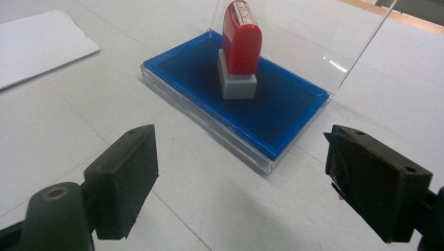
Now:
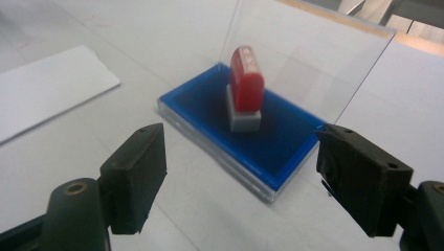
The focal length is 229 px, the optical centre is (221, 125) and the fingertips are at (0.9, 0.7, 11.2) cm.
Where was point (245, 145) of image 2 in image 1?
[239, 113]
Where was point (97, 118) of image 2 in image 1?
[72, 85]
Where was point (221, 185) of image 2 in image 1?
[212, 156]
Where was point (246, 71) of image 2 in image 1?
[242, 24]
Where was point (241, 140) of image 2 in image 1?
[234, 107]
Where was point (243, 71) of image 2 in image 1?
[238, 23]
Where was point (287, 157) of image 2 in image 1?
[285, 125]
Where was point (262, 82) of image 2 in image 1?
[259, 38]
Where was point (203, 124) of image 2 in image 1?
[192, 91]
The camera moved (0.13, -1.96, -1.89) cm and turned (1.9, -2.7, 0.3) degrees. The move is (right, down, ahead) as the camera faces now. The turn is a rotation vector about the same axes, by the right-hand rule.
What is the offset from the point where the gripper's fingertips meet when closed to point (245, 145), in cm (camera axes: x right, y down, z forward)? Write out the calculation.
Match in image 1: (239, 113)
Lens distortion: small
Without the rotation = (239, 113) rotated by (-1.9, 2.7, -0.3) degrees = (250, 120)
Parallax in y = 120 − 145 = -25 px
Pixels from centre = 120 − 125 = -5 px
Depth = (focal length × move down − pixels from centre × move ahead) ÷ parallax = (229 × (-1.96) − (-5) × (-1.89)) ÷ (-25) = (-448.84 − 9.45) ÷ (-25) = -458.29 ÷ (-25) = 18.3 cm
Right of the camera = (x − centre x) × depth ÷ focal length = (245 − 221) × 18.3 ÷ 229 = 1.9 cm
Down from the camera = (y − centre y) × depth ÷ focal length = (145 − 125) × 18.3 ÷ 229 = 1.6 cm
From the fingertips = (right, down, depth) − fingertips = (1.9, 1.6, 18.3) − (0.9, 0.7, 11.2) = (1.0, 0.9, 7.1) cm
Between the fingers? no
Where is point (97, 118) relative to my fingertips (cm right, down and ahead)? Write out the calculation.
Match in image 1: (72, 85)
Lens distortion: small
Without the rotation = (72, 85) rotated by (-1.9, 2.7, -0.3) degrees = (87, 95)
Parallax in y = 95 − 118 = -23 px
Pixels from centre = 95 − 125 = -30 px
Depth = (focal length × move down − pixels from centre × move ahead) ÷ parallax = (229 × (-1.96) − (-30) × (-1.89)) ÷ (-23) = (-448.84 − 56.7) ÷ (-23) = -505.54 ÷ (-23) = 22.0 cm
Right of the camera = (x − centre x) × depth ÷ focal length = (97 − 221) × 22.0 ÷ 229 = -11.9 cm
Down from the camera = (y − centre y) × depth ÷ focal length = (118 − 125) × 22.0 ÷ 229 = -0.7 cm
From the fingertips = (right, down, depth) − fingertips = (-11.9, -0.7, 22.0) − (0.9, 0.7, 11.2) = (-12.8, -1.4, 10.8) cm
Between the fingers? no
